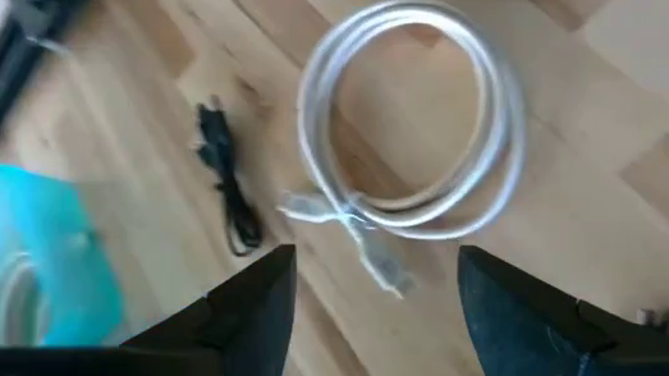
<question>Forward distance along the gripper's axis, fingertips to the white coil at (399, 215)? (Unit: inches) Roughly is fine.</question>
<answer>5</answer>
<question>Is the white coil at (399, 215) to your left, gripper-wise? Reply YES or NO.</question>
<answer>NO</answer>
